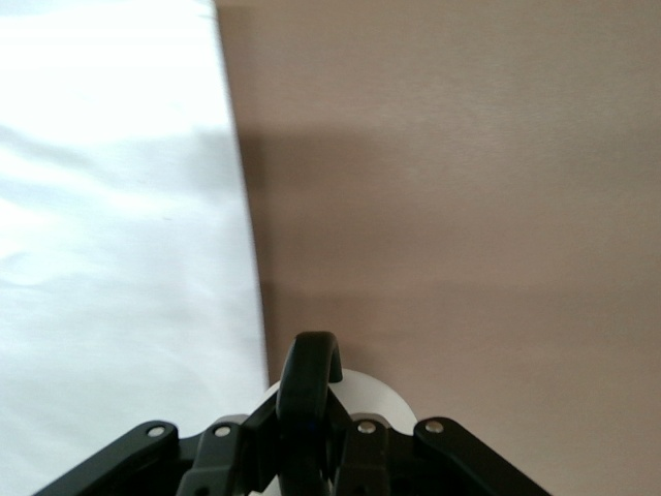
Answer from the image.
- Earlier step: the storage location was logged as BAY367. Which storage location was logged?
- The logged storage location was BAY367.
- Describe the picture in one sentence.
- A black gripper with metal screws is in front of a plain brown surface, with a bright white, slightly wrinkled sheet on the left and a rounded white object partly hidden behind the gripper.
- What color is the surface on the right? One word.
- Brown
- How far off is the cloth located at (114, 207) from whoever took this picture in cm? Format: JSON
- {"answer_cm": 22.5}
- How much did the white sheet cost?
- I can't tell its price from the photo.
